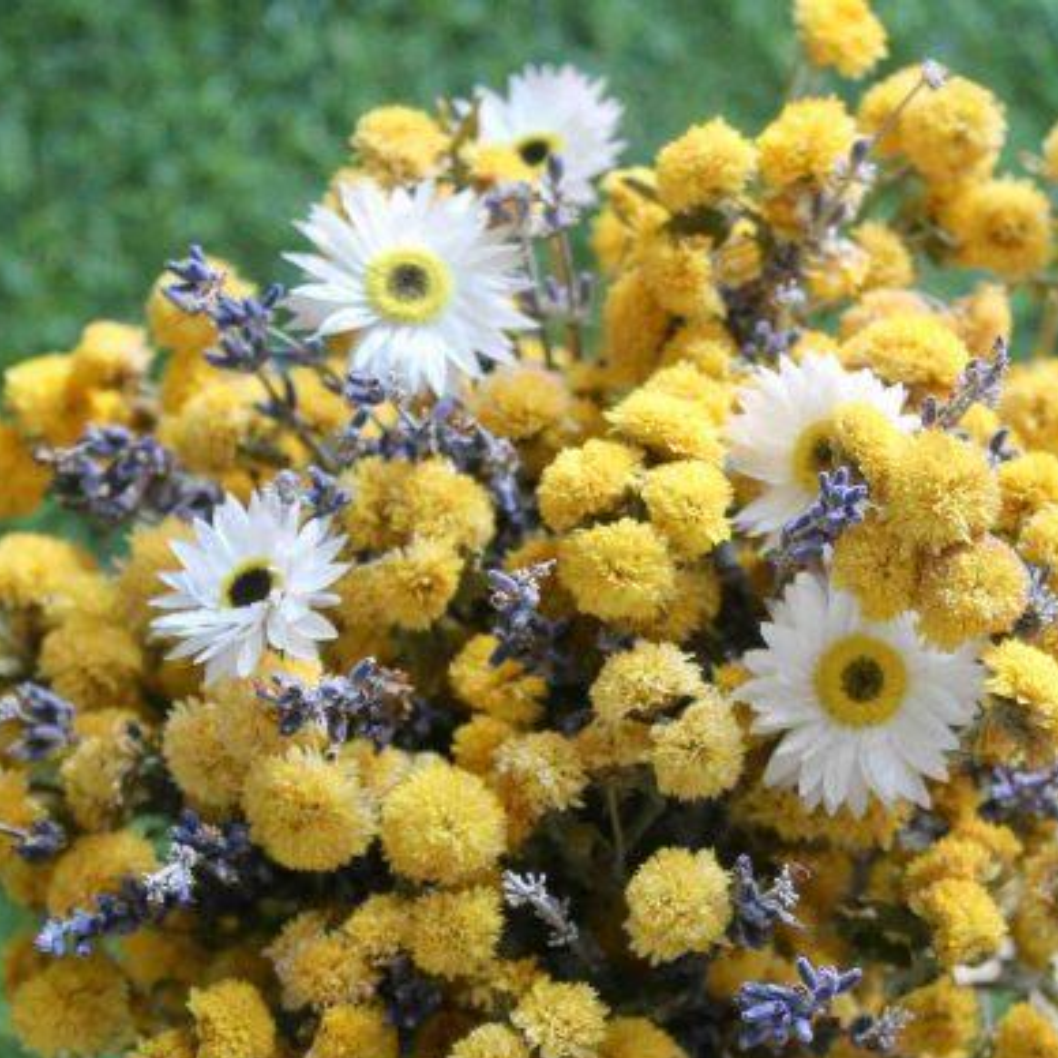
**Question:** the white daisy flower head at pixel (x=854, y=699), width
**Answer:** 1.4 inches

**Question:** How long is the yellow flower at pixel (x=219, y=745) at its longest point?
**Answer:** 0.9 inches

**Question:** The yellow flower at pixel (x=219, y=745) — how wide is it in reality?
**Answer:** 0.6 inches

